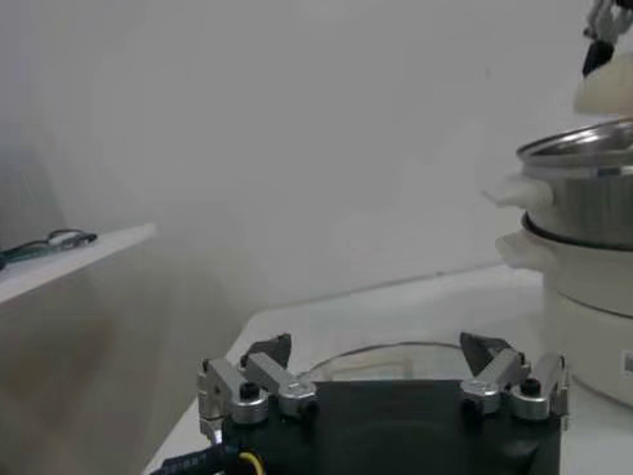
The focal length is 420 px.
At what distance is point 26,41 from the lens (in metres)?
0.783

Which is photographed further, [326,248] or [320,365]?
[326,248]

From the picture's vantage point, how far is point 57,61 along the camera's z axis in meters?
0.781

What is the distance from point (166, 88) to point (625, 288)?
0.733 metres

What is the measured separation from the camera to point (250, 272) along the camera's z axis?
2.645 ft

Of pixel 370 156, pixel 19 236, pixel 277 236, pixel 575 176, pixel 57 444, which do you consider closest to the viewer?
pixel 575 176

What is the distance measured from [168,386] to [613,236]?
33.67 inches

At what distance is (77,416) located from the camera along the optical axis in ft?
3.123

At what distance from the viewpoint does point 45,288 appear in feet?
2.919

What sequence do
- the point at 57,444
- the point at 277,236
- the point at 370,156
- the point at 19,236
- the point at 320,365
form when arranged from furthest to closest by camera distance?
the point at 57,444
the point at 19,236
the point at 277,236
the point at 370,156
the point at 320,365

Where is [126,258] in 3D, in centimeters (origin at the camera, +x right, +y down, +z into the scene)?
(-36.1, 4.1, 84.4)

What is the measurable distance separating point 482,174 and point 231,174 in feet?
1.434

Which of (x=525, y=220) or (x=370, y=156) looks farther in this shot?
(x=370, y=156)

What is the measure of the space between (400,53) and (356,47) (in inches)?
2.83

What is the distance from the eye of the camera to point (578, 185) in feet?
1.020

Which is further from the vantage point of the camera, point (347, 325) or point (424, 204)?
point (424, 204)

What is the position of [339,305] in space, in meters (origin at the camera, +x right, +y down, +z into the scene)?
(0.041, 0.116, 0.729)

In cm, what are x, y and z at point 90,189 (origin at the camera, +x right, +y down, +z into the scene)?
(-41.7, -8.9, 82.4)

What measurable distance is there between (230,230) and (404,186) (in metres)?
0.325

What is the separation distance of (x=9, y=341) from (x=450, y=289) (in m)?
0.905

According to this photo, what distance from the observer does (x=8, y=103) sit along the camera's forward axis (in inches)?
32.15

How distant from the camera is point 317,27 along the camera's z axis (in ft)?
2.258

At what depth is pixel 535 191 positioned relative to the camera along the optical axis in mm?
348
